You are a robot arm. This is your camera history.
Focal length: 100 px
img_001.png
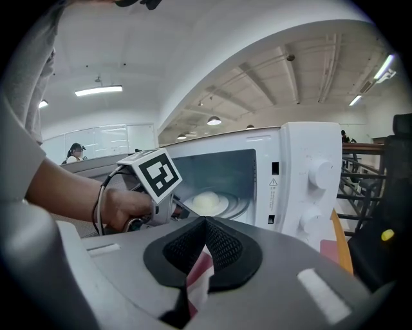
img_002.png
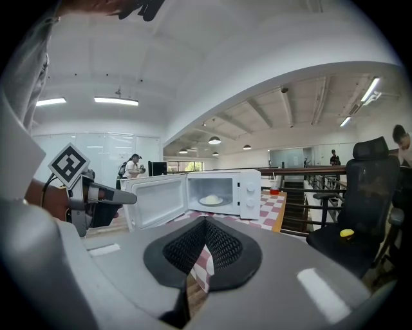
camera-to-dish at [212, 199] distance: 62.3 cm.
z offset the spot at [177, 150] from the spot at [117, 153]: 274.0 cm.
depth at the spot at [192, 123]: 228.6 cm.
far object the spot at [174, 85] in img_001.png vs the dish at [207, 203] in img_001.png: The spot at [174, 85] in img_001.png.
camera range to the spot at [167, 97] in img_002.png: 279.0 cm.
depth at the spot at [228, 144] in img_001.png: 17.2 cm.
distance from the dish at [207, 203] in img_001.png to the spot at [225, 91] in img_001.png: 425.8 cm.
